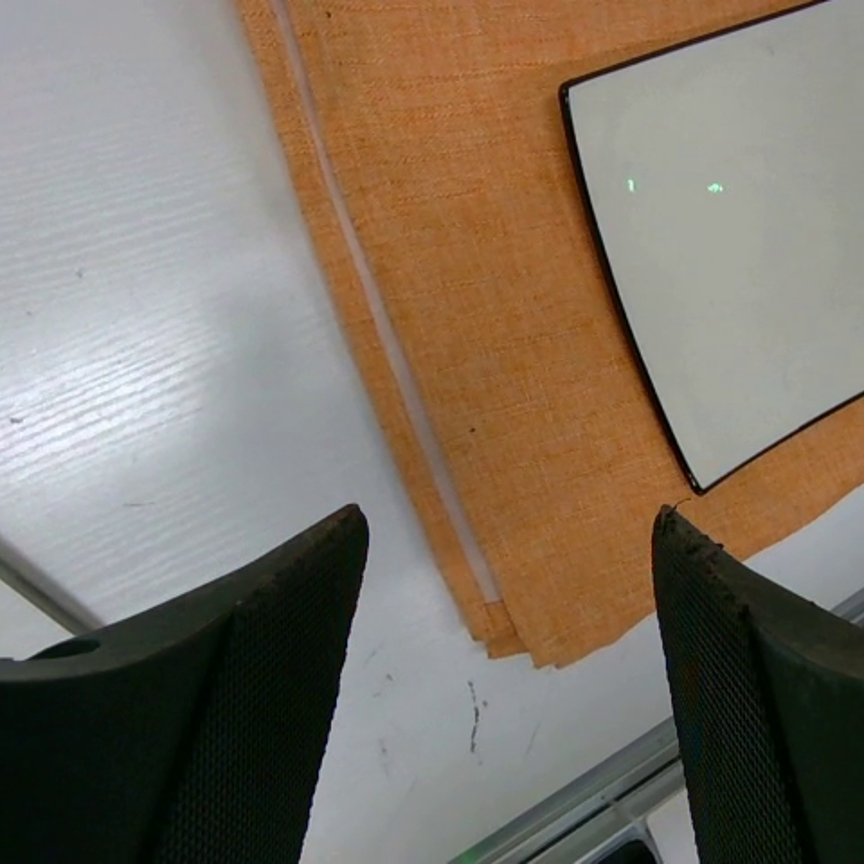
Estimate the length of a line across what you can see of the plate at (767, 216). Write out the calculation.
Real size ≈ 21.2 cm
Opposite edges: (715, 34), (837, 407)
Size in the image = √((837 − 715)² + (407 − 34)²) = 392 px
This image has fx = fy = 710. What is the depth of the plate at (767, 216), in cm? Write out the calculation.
Distance from the camera = focal length × real size ÷ size in the image = 710 × 21.2 ÷ 392 = 38.4 cm
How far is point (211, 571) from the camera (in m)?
0.316
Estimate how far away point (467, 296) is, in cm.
32.8
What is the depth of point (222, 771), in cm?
8.4
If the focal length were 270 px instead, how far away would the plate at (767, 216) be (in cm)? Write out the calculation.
Distance from the camera = focal length × real size ÷ size in the image = 270 × 21.2 ÷ 392 = 14.6 cm
